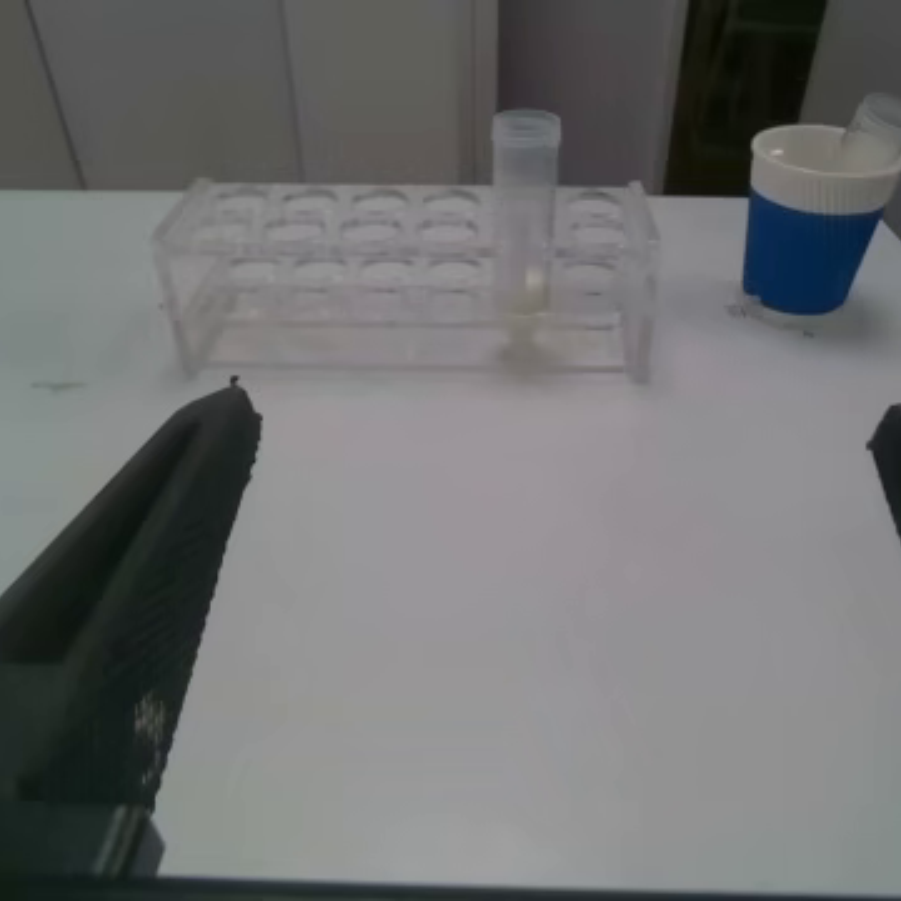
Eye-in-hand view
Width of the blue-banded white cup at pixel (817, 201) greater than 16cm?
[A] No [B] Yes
[A] No
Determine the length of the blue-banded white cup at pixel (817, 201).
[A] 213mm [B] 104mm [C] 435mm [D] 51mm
[B] 104mm
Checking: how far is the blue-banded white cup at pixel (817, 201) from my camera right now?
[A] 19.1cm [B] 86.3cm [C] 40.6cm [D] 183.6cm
[C] 40.6cm
